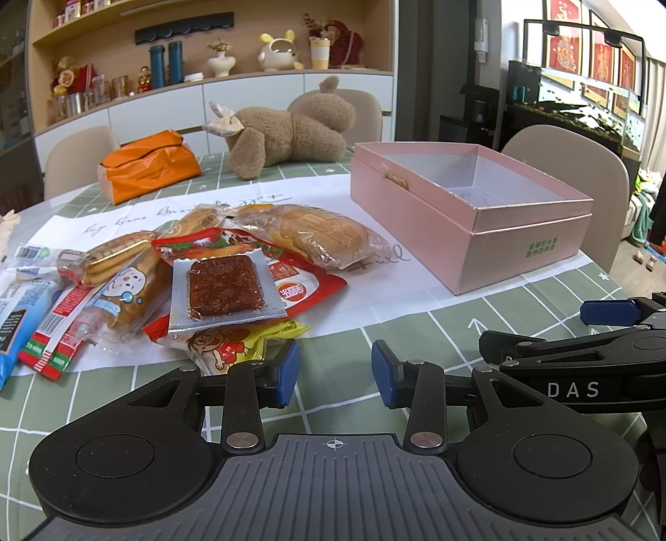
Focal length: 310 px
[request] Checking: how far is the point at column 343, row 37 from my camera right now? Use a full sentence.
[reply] From the look of it, the point at column 343, row 37 is 1.239 metres from the camera.
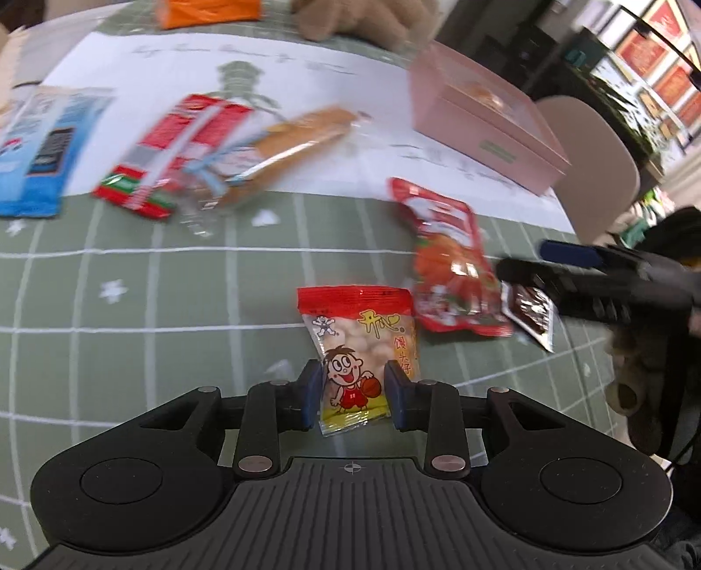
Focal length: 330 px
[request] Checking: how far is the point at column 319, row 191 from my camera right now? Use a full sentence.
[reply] From the look of it, the point at column 319, row 191 is 0.232 metres from the camera.
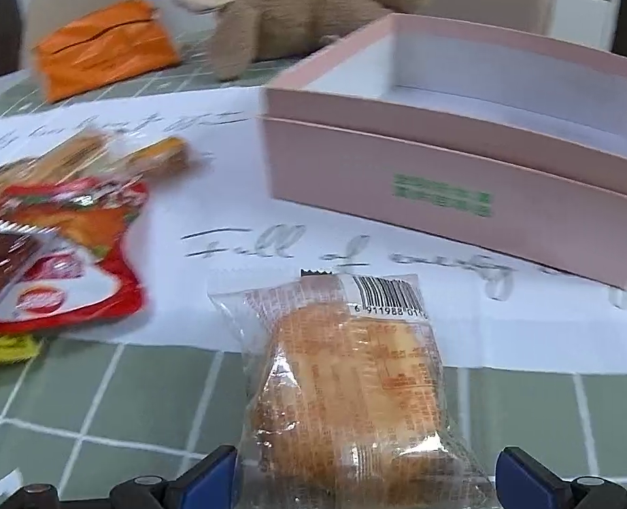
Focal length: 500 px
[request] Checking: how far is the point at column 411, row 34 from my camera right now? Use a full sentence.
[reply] From the look of it, the point at column 411, row 34 is 0.373 metres from the camera.
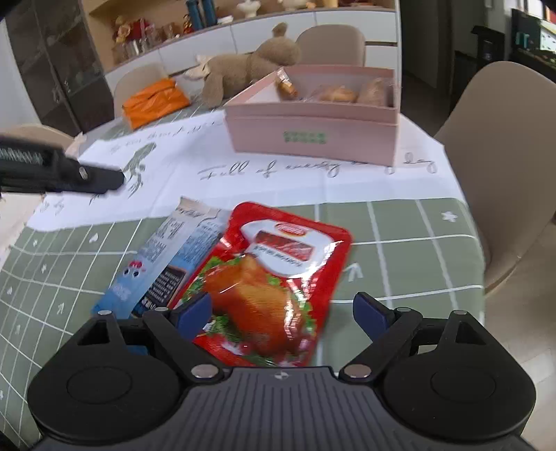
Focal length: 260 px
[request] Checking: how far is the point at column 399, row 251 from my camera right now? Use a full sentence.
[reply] From the look of it, the point at column 399, row 251 is 0.183 metres from the camera.
